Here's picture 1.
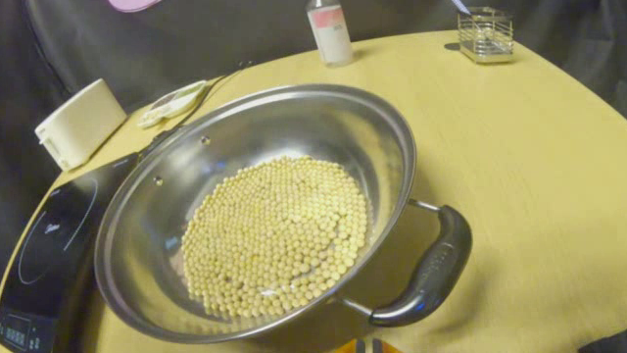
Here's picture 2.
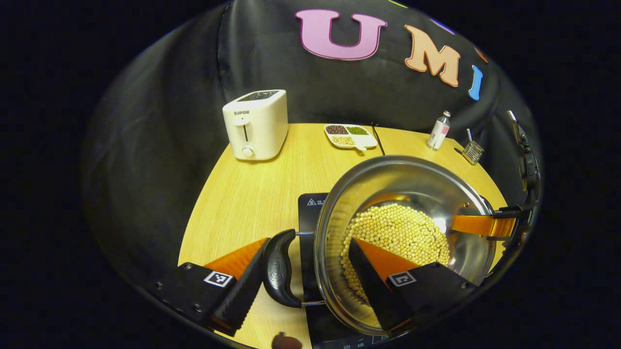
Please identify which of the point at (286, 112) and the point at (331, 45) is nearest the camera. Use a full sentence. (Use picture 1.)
Between the point at (286, 112) and the point at (331, 45), the lens is nearest to the point at (286, 112).

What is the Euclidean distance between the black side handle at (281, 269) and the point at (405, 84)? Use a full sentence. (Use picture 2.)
Measured point to point, the black side handle at (281, 269) and the point at (405, 84) are 70.6 cm apart.

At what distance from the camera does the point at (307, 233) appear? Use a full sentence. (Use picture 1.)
From where the picture was taken, the point at (307, 233) is about 24.8 cm away.

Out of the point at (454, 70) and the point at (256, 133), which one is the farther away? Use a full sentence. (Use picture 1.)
Between the point at (256, 133) and the point at (454, 70), the one that lies farther from the camera is the point at (454, 70).

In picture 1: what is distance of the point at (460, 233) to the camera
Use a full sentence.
The point at (460, 233) lies at roughly 14.6 cm from the camera.

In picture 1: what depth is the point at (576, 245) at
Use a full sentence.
Looking through the camera, the point at (576, 245) is about 17.3 cm away.

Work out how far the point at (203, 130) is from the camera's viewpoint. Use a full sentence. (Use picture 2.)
The point at (203, 130) is at a depth of 40.1 cm.

